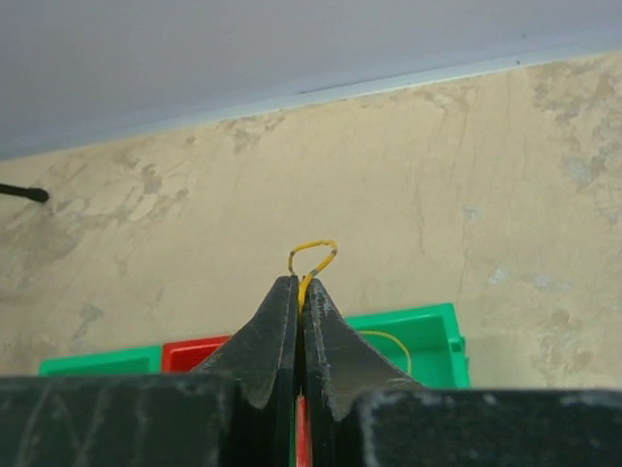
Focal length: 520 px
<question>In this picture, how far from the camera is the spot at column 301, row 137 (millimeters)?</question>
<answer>611 mm</answer>
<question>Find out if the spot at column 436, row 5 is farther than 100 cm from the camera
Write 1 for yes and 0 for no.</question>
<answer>0</answer>
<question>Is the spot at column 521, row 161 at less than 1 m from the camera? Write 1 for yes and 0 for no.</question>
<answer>1</answer>
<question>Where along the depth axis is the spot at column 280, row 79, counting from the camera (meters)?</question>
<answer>0.646 m</answer>
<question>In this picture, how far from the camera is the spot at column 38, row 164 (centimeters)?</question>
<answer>70.8 cm</answer>
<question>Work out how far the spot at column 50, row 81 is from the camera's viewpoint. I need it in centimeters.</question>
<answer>65.0 cm</answer>
